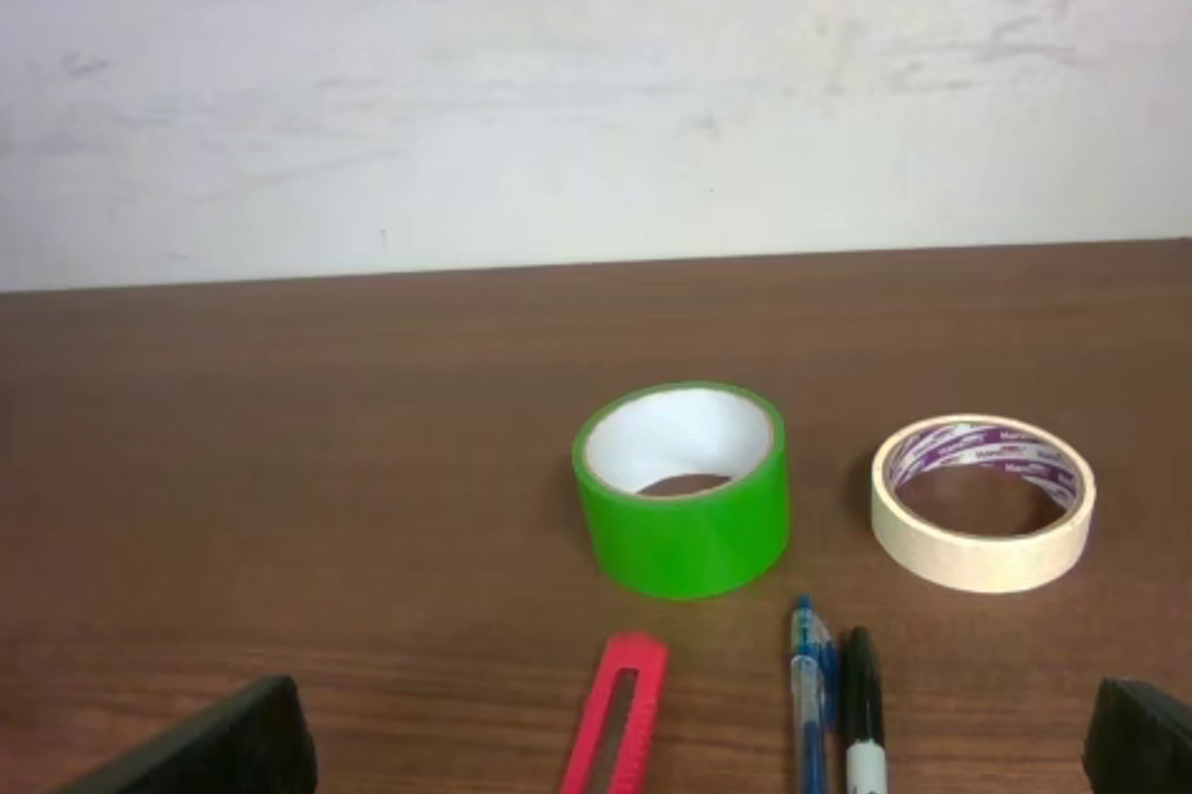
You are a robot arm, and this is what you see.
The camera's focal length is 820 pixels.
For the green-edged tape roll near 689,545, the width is 8.2 centimetres.
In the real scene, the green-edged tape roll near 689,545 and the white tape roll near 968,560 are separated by 10.9 centimetres, point to point.
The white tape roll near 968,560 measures 8.7 centimetres across.
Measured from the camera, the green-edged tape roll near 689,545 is 32.2 centimetres away.
